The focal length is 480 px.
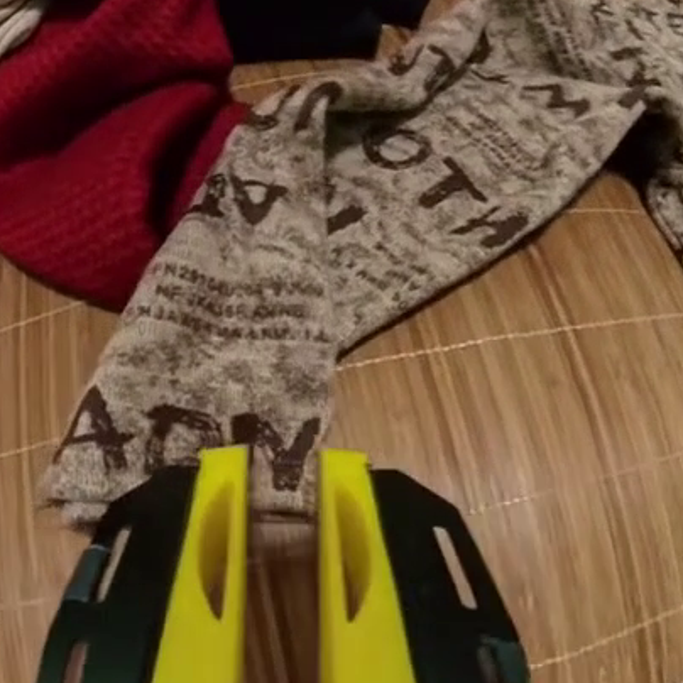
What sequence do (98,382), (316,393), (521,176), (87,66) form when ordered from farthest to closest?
(521,176), (87,66), (316,393), (98,382)

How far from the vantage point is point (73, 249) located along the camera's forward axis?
28.5 centimetres

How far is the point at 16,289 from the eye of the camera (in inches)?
12.77

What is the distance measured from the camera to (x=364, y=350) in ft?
1.008

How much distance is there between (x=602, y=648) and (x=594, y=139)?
35.3cm

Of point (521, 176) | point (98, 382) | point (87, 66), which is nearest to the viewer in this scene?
point (98, 382)

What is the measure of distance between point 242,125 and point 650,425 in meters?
0.339

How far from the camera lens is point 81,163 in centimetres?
30.1

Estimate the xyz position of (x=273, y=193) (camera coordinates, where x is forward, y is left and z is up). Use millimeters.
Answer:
(285, 39, 90)

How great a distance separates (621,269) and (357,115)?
0.238 meters

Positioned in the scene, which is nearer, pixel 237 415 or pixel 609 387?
pixel 237 415

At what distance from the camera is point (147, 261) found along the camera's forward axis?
271 mm

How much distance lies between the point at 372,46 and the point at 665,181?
29.2 cm

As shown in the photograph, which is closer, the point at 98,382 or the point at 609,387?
the point at 98,382

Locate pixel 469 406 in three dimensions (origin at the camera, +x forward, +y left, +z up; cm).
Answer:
(29.5, -8.0, -3.8)

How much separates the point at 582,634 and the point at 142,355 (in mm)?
304

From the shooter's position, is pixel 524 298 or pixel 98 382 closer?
pixel 98 382

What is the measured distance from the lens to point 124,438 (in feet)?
0.718

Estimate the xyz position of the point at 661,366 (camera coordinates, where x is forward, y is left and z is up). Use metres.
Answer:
(0.323, -0.241, -0.005)

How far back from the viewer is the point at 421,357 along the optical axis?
1.007 ft

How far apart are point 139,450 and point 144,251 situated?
0.120 metres

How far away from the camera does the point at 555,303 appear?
333 mm

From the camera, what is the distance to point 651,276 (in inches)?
14.03
